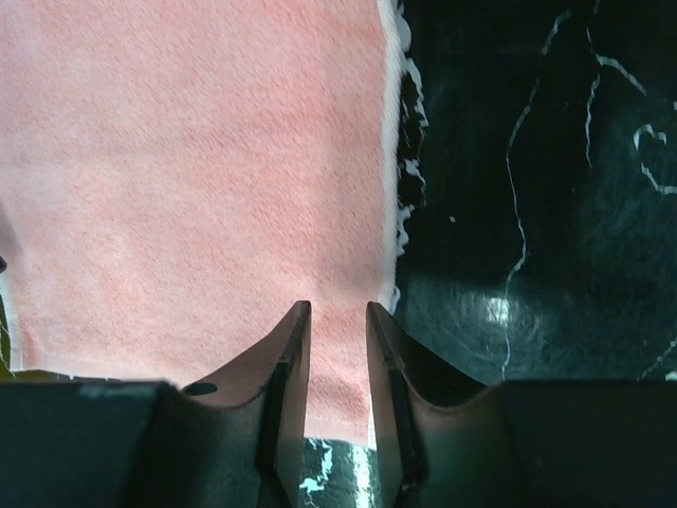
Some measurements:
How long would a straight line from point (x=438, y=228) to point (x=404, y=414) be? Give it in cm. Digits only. 10.4
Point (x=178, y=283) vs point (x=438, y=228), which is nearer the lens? point (x=438, y=228)
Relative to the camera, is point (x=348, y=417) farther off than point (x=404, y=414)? yes
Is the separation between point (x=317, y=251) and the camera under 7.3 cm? no
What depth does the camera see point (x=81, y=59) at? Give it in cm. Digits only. 17.4
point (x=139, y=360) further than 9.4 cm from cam yes
